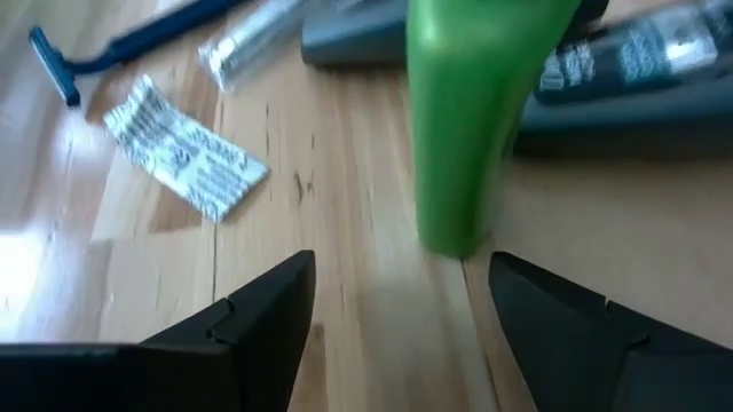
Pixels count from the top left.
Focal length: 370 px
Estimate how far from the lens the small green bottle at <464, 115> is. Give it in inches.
2.6 in
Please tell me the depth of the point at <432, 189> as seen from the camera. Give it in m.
0.090 m
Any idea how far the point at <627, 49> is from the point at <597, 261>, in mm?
63 mm
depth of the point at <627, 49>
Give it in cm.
10.4 cm
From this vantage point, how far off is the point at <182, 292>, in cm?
12.6 cm
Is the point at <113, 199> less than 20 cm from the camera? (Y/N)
Y
